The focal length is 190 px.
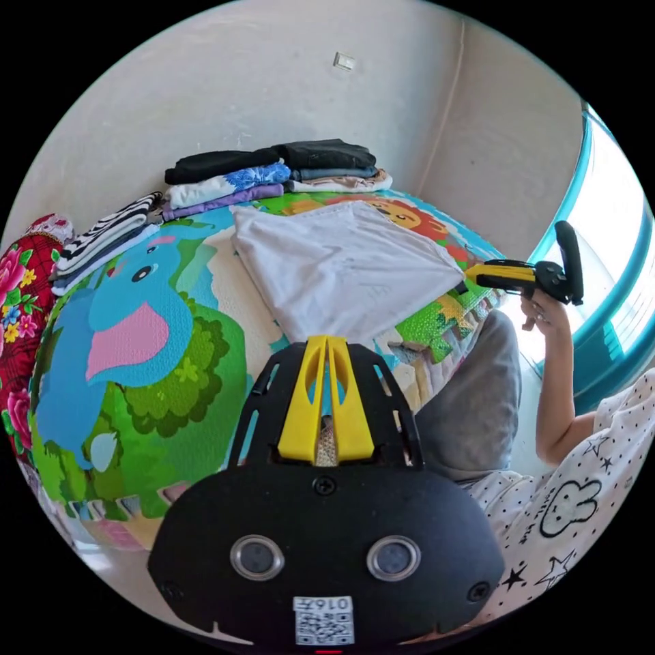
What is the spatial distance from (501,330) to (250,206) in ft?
2.323

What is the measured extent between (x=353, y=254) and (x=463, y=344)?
0.243 m

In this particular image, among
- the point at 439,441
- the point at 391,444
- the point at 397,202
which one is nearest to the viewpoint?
the point at 391,444

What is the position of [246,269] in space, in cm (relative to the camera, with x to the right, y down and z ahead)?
(-13.1, -10.1, 27.4)

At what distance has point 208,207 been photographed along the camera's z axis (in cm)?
41.8

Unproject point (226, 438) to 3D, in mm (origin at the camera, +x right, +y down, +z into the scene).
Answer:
(-95, 95, 146)

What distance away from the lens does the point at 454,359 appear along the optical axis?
0.273 metres

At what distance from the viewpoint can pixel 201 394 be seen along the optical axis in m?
0.162

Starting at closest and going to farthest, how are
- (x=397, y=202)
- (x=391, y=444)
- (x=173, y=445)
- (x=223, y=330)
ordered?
1. (x=391, y=444)
2. (x=173, y=445)
3. (x=223, y=330)
4. (x=397, y=202)

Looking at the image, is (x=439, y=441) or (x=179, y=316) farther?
(x=439, y=441)

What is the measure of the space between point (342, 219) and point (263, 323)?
0.992ft

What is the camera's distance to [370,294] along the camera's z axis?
255 millimetres

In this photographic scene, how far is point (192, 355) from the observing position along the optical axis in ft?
0.598

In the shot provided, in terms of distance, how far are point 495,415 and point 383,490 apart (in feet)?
1.354

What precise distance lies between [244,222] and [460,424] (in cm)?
59.4

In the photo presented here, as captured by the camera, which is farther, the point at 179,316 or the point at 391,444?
the point at 179,316

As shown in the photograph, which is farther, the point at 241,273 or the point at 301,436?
the point at 241,273

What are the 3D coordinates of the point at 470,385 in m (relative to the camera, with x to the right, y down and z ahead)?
(0.293, 0.106, 0.330)

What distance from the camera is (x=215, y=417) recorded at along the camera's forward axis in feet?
0.504

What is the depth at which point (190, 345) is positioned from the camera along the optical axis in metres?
0.188

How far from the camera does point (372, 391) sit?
0.270ft

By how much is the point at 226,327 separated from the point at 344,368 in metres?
0.173

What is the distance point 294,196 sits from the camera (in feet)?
1.692
